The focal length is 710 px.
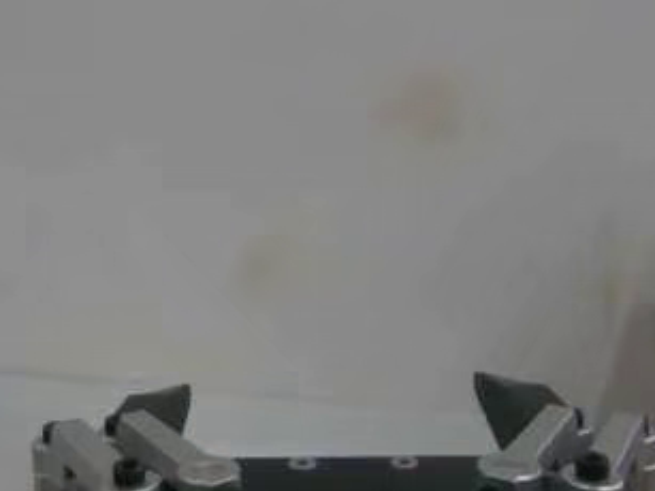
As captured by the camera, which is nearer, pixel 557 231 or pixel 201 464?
pixel 201 464

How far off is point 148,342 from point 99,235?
12.2 cm

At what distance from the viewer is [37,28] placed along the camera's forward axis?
0.692 metres

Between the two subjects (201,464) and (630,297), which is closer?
(201,464)

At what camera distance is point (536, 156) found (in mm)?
749

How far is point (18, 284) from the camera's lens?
0.715 m

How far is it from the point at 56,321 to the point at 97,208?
126 millimetres

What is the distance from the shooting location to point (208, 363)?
0.744 metres

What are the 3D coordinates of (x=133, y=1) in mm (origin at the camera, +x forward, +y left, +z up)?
(688, 194, 243)

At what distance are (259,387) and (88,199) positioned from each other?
0.265 m

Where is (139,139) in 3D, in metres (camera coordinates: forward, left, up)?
(0.706, 0.191, 0.107)

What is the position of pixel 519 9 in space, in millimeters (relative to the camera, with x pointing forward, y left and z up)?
(724, -197, 243)

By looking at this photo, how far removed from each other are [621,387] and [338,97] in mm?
451

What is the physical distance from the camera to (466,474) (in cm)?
16.5

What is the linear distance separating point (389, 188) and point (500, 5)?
0.719 ft

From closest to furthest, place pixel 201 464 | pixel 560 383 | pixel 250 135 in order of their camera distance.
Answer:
pixel 201 464
pixel 250 135
pixel 560 383

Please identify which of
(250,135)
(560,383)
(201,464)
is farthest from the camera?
(560,383)

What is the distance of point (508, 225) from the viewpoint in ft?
2.482

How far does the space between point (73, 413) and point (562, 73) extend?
1.947 ft

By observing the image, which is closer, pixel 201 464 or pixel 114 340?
pixel 201 464

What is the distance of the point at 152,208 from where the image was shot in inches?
28.19

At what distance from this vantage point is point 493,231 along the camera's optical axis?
0.756 metres

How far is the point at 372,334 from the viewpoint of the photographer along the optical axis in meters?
0.758
